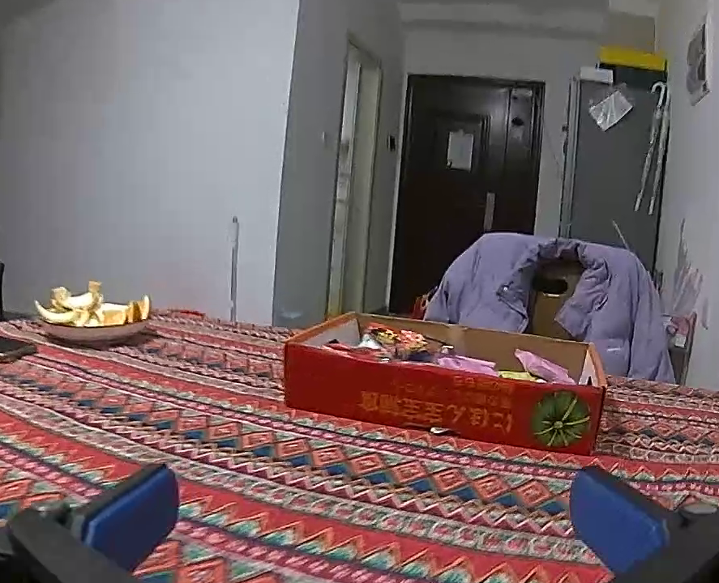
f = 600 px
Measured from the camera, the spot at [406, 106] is 503.1 cm away.
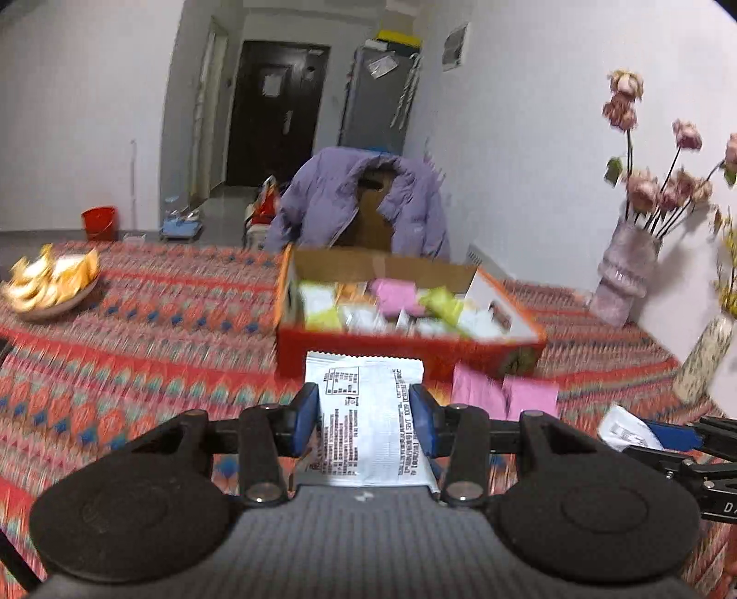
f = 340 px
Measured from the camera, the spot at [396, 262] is 55.0 cm away.
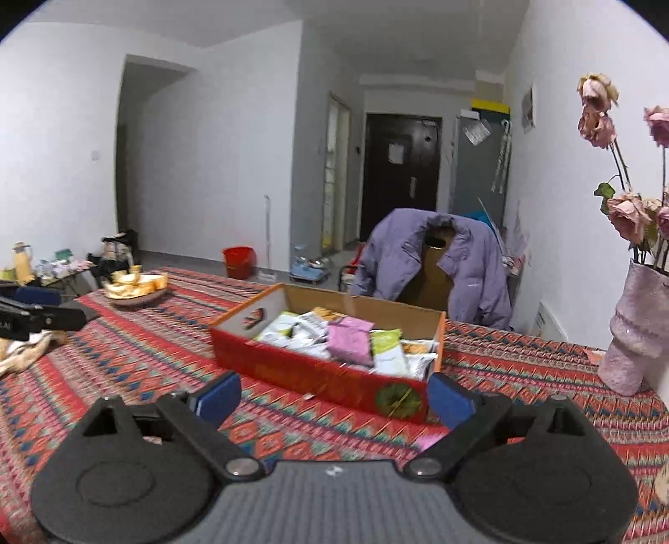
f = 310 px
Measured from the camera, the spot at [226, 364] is 44.1 cm away.
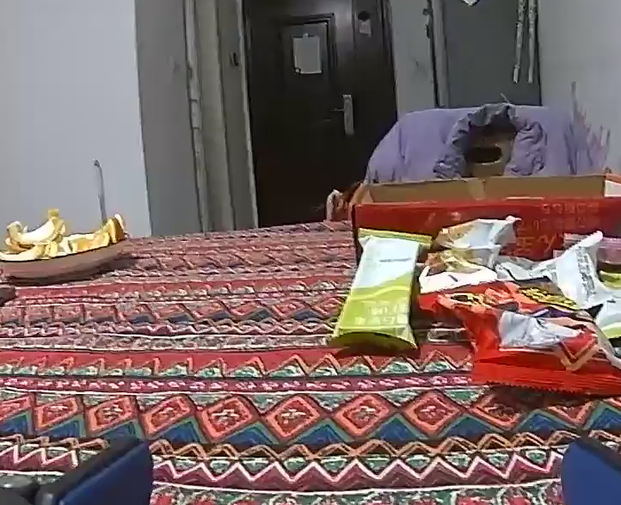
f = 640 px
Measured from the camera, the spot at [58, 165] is 303.4 cm away.
